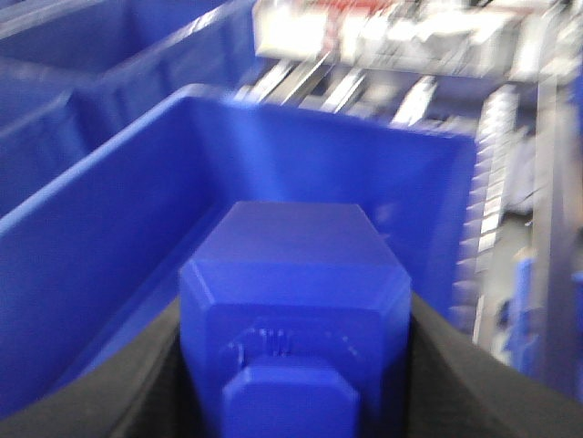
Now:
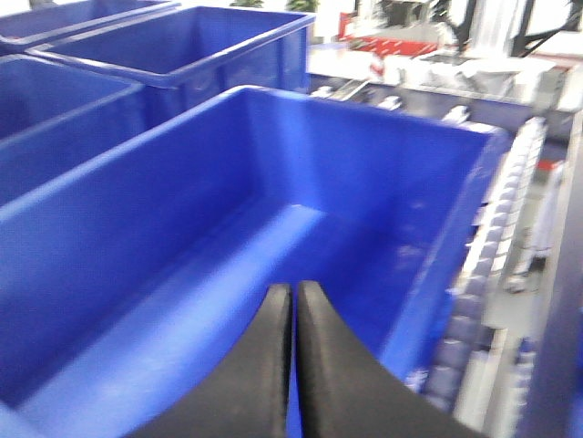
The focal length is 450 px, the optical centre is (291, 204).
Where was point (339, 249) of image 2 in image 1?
hidden
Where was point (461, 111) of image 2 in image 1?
[425, 88]
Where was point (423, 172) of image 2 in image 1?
[395, 176]
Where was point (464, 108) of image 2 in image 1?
[427, 81]
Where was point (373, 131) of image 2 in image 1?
[339, 136]
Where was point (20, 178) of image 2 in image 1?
out of view
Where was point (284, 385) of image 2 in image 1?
on the gripper
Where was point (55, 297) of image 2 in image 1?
out of view
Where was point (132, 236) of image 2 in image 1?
[77, 284]
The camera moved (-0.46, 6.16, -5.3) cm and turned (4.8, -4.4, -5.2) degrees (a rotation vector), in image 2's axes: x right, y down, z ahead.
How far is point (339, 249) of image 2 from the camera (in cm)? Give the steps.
In image 1: hidden, so can't triangulate
Depth ≈ 58.8 cm
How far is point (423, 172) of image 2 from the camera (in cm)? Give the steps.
In image 1: (395, 176)
Lens distortion: small
With the camera's turn undone = (395, 176) rotated by (-4.8, 4.4, 5.2) degrees = (432, 225)
Parallax in y = 225 - 172 = 53 px
Pixels from centre = 225 - 204 = 21 px
Depth = (focal length * move down - pixels from centre * move ahead) / parallax = (450 * 6.16 - 21 * (-5.3)) / 53 = (2772 - (-111.3)) / 53 = 2883.3 / 53 = 54.4 cm
